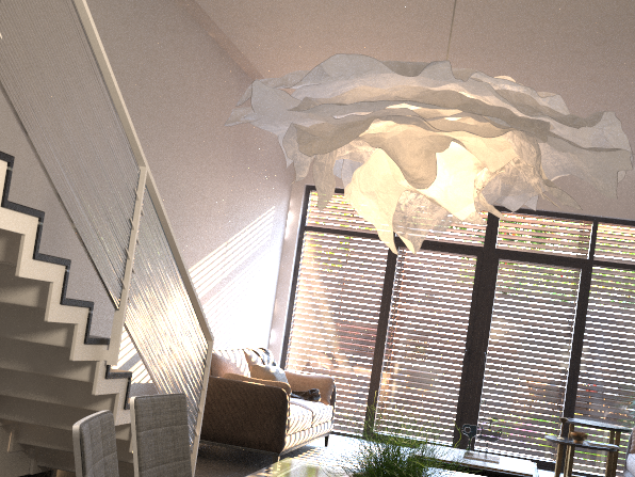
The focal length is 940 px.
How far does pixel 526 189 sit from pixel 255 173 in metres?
7.13

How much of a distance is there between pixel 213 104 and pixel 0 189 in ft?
16.2

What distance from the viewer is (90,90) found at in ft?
13.3

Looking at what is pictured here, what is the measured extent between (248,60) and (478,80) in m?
6.11

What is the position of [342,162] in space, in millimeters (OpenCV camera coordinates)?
(82, -246, 3089)

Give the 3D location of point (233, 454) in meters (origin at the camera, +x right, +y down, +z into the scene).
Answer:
(-0.75, 1.92, 8.34)

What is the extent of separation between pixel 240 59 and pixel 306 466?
591cm

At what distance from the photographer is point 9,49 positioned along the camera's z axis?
3.42 meters

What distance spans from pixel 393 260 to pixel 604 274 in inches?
94.8

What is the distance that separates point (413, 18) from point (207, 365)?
276 cm

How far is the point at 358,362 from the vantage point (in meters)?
11.2

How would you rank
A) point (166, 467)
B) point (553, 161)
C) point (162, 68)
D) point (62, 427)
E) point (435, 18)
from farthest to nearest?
1. point (162, 68)
2. point (435, 18)
3. point (62, 427)
4. point (166, 467)
5. point (553, 161)

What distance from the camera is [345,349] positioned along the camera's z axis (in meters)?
11.2

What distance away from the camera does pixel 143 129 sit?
22.9 ft

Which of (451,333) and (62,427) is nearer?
(62,427)

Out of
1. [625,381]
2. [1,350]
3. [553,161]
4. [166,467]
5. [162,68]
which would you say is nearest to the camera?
[553,161]

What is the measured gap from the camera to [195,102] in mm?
7942

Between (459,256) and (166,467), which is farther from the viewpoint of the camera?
(459,256)

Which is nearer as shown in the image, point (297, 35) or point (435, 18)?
point (435, 18)

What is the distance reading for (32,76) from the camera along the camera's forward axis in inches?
142

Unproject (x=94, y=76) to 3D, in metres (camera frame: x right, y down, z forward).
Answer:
(-0.96, -0.69, 4.08)

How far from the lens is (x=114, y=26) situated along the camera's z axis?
6.33 metres

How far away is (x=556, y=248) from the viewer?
1087 cm
